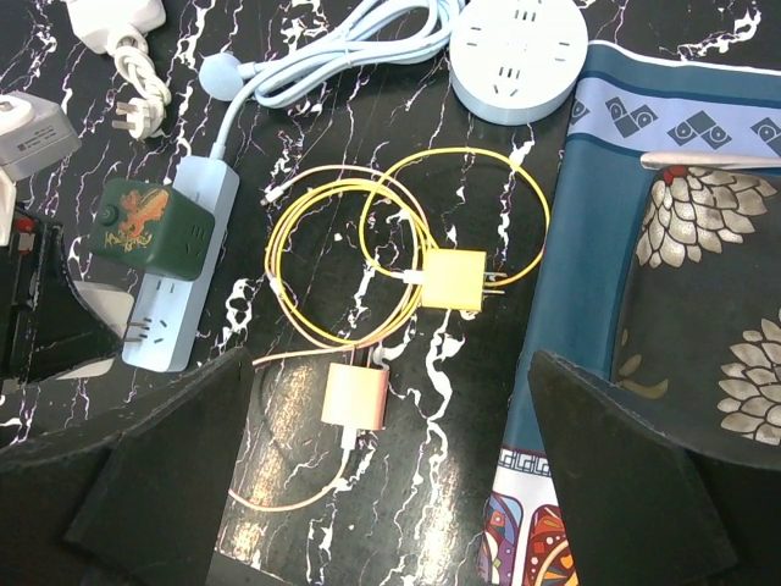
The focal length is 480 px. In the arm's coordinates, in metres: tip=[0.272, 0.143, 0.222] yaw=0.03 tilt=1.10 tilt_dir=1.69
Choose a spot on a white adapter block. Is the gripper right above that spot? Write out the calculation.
White adapter block: at (169, 304)
Spot straight below the gripper: (444, 386)
Gap right in the picture: about -0.208 m
Gap up in the picture: about 0.063 m
Picture right, in the arm's axes = (cos(yaw), sin(yaw)) = (cos(0.03), sin(0.03)) = (1.000, 0.030)
Picture up, in the arm's axes = (-sin(yaw), cos(yaw)) = (-0.030, 1.000)
Move = gap right * picture right + gap up * picture up = -0.208 * (1.000, 0.030) + 0.063 * (-0.030, 1.000) = (-0.210, 0.057) m
Target = tip + move = (0.272, 0.143) + (-0.210, 0.057) = (0.062, 0.200) m
Distance to move = sqrt((-0.210)^2 + 0.057^2) = 0.218 m
Lined up (within 0.02 m)? 0.218 >= 0.02, so no
